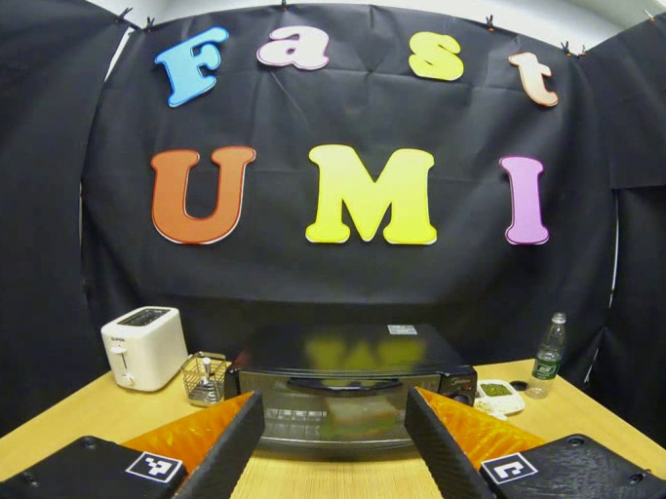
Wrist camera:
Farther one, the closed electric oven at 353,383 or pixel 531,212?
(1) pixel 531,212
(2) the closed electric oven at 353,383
1
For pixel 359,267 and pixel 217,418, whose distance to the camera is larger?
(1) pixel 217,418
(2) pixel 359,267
2
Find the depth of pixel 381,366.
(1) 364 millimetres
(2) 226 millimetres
1
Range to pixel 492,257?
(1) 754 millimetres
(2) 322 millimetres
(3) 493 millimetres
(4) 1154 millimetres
1
